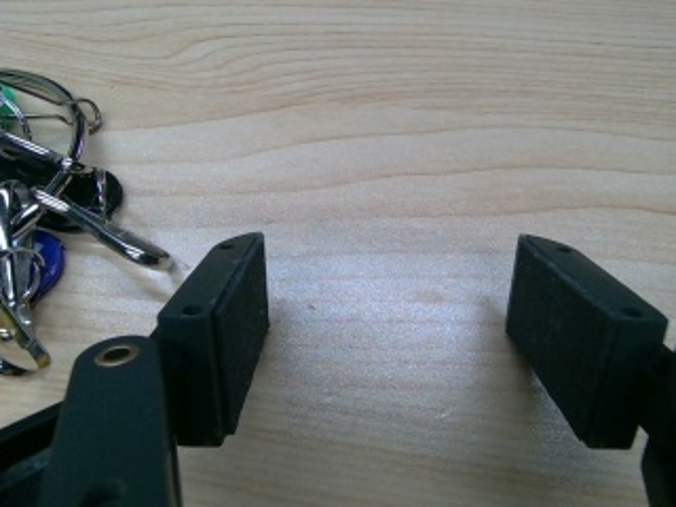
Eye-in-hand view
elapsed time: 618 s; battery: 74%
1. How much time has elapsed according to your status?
The elapsed time is 618 s.
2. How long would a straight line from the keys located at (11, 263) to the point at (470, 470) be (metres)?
0.109
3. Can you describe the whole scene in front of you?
I see a light wood-grain surface with the two black jaws of my gripper reaching in from the lower left and right, held open. On the left side there is a bunch of shiny metal items on a ring, with a black piece and a blue round piece among them. The area between my jaws is empty.
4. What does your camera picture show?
It shows my open black gripper over a light wooden surface, with a cluster of metal items on a ring at the left.
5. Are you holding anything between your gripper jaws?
No, nothing.
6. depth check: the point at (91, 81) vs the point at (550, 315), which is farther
point at (91, 81)
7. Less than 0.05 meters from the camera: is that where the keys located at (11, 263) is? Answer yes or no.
No.
